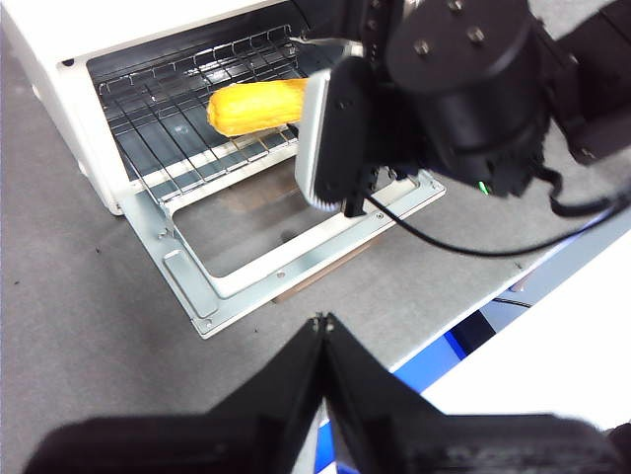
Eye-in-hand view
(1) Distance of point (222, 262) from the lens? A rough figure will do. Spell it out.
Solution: forty-five centimetres
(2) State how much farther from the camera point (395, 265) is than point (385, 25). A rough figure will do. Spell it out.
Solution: twenty-one centimetres
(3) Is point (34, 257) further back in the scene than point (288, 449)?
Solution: yes
